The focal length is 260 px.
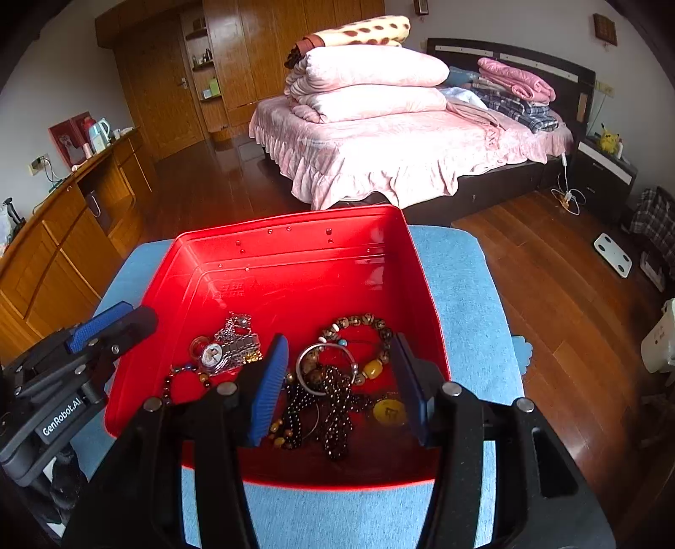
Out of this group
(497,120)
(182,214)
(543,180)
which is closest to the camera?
(497,120)

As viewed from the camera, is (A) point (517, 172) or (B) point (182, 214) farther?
(B) point (182, 214)

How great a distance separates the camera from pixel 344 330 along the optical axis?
230 millimetres

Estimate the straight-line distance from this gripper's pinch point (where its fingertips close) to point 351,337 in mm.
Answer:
98

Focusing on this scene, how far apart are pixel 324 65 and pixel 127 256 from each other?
55.26 inches

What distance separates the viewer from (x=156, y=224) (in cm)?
153.6

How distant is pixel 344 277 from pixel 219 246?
0.482ft

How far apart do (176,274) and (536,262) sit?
49.62 inches

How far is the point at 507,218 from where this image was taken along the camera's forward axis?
1120 mm

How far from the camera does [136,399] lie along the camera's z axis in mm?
155

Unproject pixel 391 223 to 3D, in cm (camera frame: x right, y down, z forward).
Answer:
(5.1, -5.2, 24.6)

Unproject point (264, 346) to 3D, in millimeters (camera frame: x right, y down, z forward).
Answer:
(-70, 66, 231)

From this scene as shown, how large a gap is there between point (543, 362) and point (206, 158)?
3.178 meters

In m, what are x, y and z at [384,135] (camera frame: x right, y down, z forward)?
(0.153, -0.469, 0.762)

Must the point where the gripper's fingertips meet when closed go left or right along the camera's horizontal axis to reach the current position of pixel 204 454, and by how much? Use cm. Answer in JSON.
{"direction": "left", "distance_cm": 3.5}

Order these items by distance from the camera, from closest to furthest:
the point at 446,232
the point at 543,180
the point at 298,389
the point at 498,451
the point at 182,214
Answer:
1. the point at 498,451
2. the point at 298,389
3. the point at 446,232
4. the point at 543,180
5. the point at 182,214

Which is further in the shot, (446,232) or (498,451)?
(446,232)

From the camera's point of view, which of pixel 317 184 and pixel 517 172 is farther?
pixel 517 172

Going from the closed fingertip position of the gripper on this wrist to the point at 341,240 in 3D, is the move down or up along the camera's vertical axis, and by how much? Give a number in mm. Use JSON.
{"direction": "up", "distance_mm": 75}

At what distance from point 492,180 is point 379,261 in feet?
3.603

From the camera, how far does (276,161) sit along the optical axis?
4.273ft

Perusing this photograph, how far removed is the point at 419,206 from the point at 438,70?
670 millimetres

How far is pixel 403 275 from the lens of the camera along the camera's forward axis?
0.229m

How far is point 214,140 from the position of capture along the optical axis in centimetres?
279.1

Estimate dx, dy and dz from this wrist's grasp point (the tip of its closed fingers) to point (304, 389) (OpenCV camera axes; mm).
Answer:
(-28, 51, 58)

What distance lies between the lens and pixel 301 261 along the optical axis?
0.963 ft

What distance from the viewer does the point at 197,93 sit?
2282 mm
